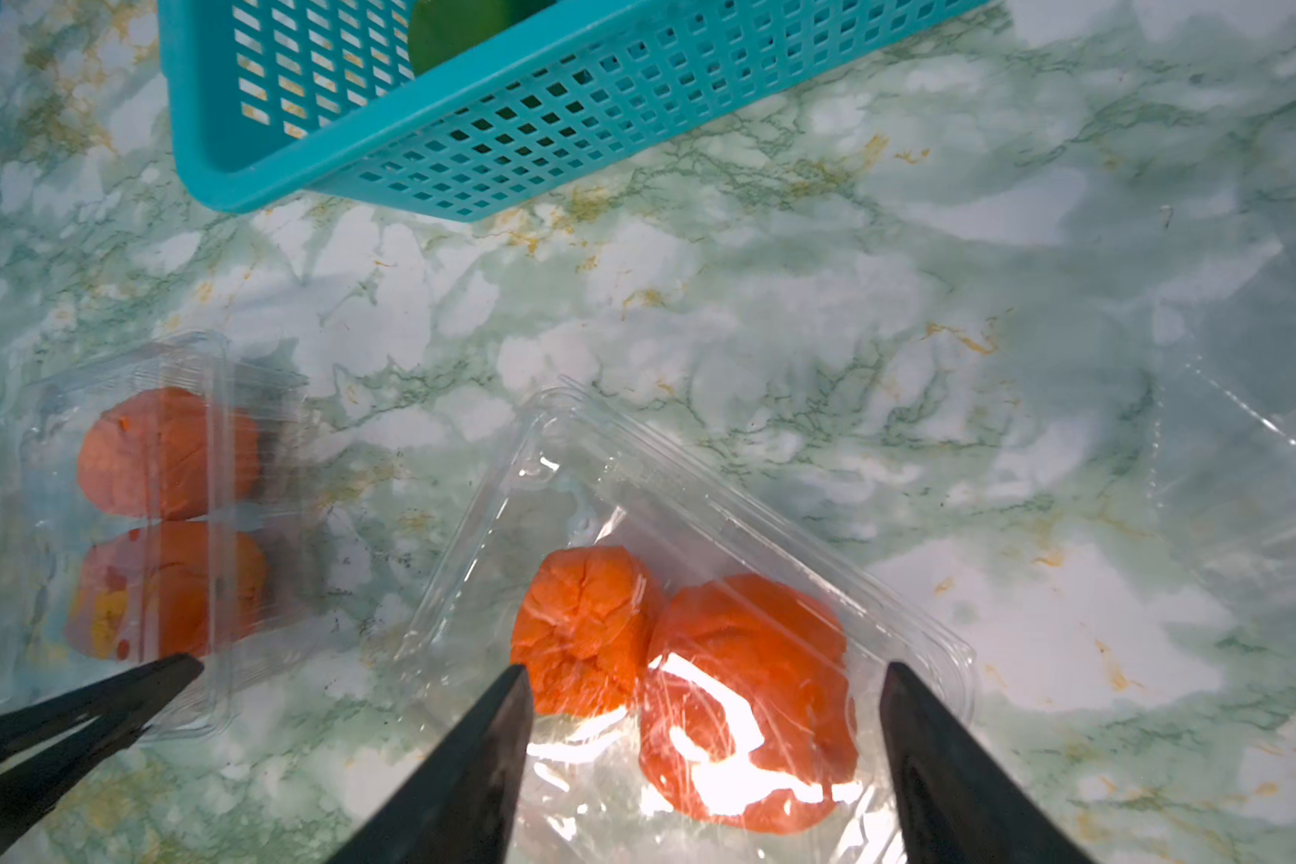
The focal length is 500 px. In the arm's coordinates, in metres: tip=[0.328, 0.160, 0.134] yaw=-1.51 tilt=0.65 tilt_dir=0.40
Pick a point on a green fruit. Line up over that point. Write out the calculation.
Green fruit: at (473, 4)
Going straight down, the gripper lands at: (749, 604)
Error right in the picture ≈ -0.110 m
Error up in the picture ≈ 0.219 m
Picture right, in the arm's axes = (cos(yaw), sin(yaw)) = (cos(-1.51), sin(-1.51)) = (0.061, -0.998)
Picture up, in the arm's axes = (-sin(yaw), cos(yaw)) = (0.998, 0.061)
Move = error right × picture right + error up × picture up = -0.110 × (0.061, -0.998) + 0.219 × (0.998, 0.061) = (0.212, 0.123) m
Goal = tip + move = (0.328, 0.160) + (0.212, 0.123) = (0.540, 0.283) m
Distance to move = √(0.212² + 0.123²) = 0.245 m
Lined up to begin with (within 0.02 m)? 0.245 ≥ 0.02, so no
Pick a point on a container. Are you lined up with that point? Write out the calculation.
Container: at (587, 480)
Going straight down, the gripper lands at: (749, 604)
Error right in the picture ≈ -0.084 m
Error up in the picture ≈ 0.038 m
Picture right, in the arm's axes = (cos(yaw), sin(yaw)) = (cos(-1.51), sin(-1.51)) = (0.061, -0.998)
Picture up, in the arm's axes = (-sin(yaw), cos(yaw)) = (0.998, 0.061)
Move = error right × picture right + error up × picture up = -0.084 × (0.061, -0.998) + 0.038 × (0.998, 0.061) = (0.033, 0.086) m
Goal = tip + move = (0.328, 0.160) + (0.033, 0.086) = (0.361, 0.246) m
Distance to move = √(0.033² + 0.086²) = 0.092 m
Lined up (within 0.02 m)? 0.092 ≥ 0.02, so no
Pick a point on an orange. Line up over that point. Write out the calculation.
Orange: at (592, 604)
Going straight down, the gripper lands at: (749, 604)
Error right in the picture ≈ -0.059 m
Error up in the picture ≈ -0.005 m
Picture right, in the arm's axes = (cos(yaw), sin(yaw)) = (cos(-1.51), sin(-1.51)) = (0.061, -0.998)
Picture up, in the arm's axes = (-sin(yaw), cos(yaw)) = (0.998, 0.061)
Move = error right × picture right + error up × picture up = -0.059 × (0.061, -0.998) + (-0.005) × (0.998, 0.061) = (-0.009, 0.059) m
Goal = tip + move = (0.328, 0.160) + (-0.009, 0.059) = (0.319, 0.219) m
Distance to move = √((-0.009)² + 0.059²) = 0.060 m
Lined up to begin with (within 0.02 m)? 0.060 ≥ 0.02, so no
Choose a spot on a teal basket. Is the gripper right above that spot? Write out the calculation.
Teal basket: at (304, 107)
Going straight down, the gripper lands at: (749, 604)
Error right in the picture ≈ -0.188 m
Error up in the picture ≈ 0.186 m
Picture right, in the arm's axes = (cos(yaw), sin(yaw)) = (cos(-1.51), sin(-1.51)) = (0.061, -0.998)
Picture up, in the arm's axes = (-sin(yaw), cos(yaw)) = (0.998, 0.061)
Move = error right × picture right + error up × picture up = -0.188 × (0.061, -0.998) + 0.186 × (0.998, 0.061) = (0.174, 0.199) m
Goal = tip + move = (0.328, 0.160) + (0.174, 0.199) = (0.502, 0.359) m
Distance to move = √(0.174² + 0.199²) = 0.264 m
Lined up (within 0.02 m)? 0.264 ≥ 0.02, so no
